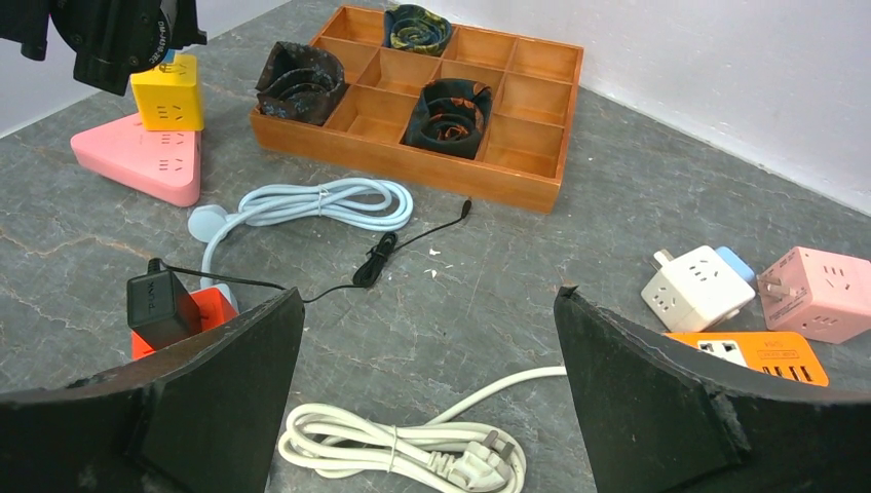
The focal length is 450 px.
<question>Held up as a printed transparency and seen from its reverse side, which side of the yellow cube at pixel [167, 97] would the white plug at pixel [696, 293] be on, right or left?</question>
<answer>left</answer>
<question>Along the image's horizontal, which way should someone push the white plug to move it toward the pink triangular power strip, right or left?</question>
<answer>left</answer>
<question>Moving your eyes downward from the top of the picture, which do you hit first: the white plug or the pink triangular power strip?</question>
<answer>the pink triangular power strip</answer>
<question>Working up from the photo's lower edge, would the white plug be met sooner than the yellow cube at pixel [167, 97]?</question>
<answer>yes</answer>
